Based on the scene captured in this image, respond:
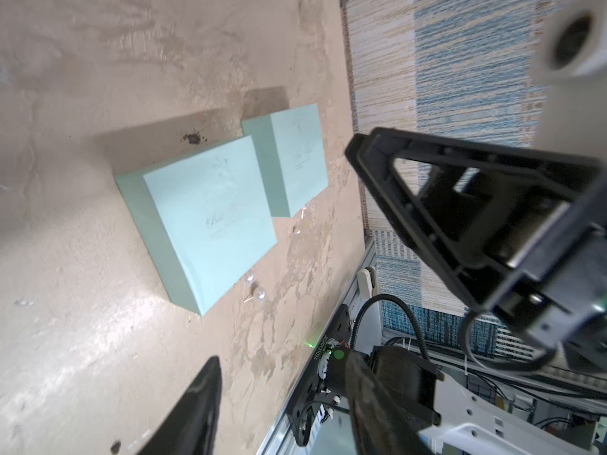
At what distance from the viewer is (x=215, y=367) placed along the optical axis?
86 millimetres

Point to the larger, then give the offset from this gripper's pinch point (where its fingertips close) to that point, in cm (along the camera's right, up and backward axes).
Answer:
(205, 220), offset (-5.7, 5.2, -6.4)

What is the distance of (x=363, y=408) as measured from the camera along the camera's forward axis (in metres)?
0.083

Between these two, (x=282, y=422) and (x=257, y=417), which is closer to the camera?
(x=257, y=417)

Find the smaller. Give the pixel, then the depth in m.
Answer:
(298, 157), 0.252 m

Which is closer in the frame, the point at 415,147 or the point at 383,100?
the point at 415,147

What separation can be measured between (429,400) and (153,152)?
1.219 ft

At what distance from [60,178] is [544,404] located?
861 mm

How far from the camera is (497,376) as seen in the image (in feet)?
1.961

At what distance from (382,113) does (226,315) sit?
0.435 metres

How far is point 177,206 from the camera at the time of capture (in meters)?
0.143

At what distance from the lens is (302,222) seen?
1.093ft

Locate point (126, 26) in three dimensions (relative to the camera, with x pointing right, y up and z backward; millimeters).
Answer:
(-107, 114, -142)

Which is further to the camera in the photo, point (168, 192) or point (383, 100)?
point (383, 100)

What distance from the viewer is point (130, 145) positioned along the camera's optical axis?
15.0 cm

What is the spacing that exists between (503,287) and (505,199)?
0.033 m

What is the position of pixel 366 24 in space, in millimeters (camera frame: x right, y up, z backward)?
(106, 325, -433)

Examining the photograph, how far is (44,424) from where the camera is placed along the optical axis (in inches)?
4.74

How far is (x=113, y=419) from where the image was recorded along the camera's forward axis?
148 millimetres
